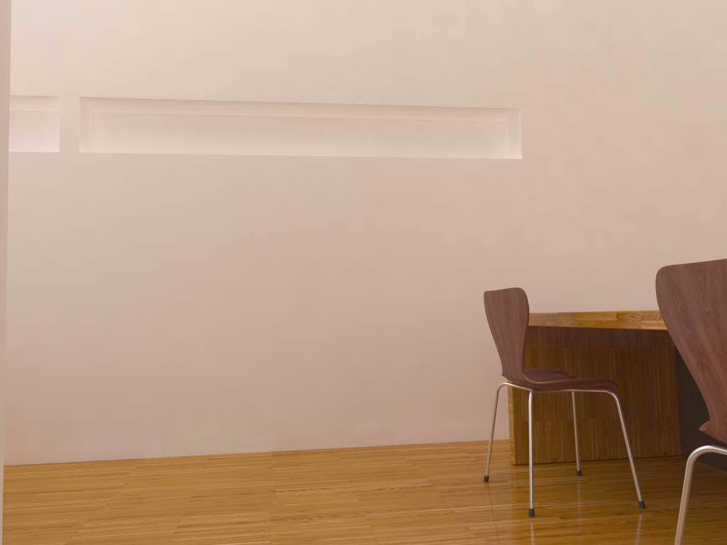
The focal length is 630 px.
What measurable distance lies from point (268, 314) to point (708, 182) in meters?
2.38

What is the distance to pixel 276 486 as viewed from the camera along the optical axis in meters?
2.29

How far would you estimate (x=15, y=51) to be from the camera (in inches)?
112

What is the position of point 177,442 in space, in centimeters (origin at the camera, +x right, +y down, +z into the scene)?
(-84, 77, 283)

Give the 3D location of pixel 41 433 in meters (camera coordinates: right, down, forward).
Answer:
(-1.41, 0.71, 2.76)

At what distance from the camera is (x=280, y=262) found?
296 centimetres

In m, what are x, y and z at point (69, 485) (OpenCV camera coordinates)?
(-1.10, 0.80, 2.36)

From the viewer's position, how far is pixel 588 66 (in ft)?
10.7

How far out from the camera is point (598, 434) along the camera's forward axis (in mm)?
2575

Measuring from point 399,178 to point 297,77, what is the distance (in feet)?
2.26

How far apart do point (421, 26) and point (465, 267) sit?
4.00 ft

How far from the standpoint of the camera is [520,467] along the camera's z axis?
2.49 meters

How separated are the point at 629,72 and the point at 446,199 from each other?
1.21m

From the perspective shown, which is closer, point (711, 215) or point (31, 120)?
point (31, 120)

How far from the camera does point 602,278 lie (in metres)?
3.18

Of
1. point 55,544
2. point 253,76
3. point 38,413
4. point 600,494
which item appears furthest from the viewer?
point 253,76

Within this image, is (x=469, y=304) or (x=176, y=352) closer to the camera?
(x=176, y=352)

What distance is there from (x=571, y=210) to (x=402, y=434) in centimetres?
140

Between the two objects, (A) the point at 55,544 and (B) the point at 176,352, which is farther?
(B) the point at 176,352

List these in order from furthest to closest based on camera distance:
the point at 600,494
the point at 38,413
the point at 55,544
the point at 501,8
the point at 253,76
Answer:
the point at 501,8
the point at 253,76
the point at 38,413
the point at 600,494
the point at 55,544

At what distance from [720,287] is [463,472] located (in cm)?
161

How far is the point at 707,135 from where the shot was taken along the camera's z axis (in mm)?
3322

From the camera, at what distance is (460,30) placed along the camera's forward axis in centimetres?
317
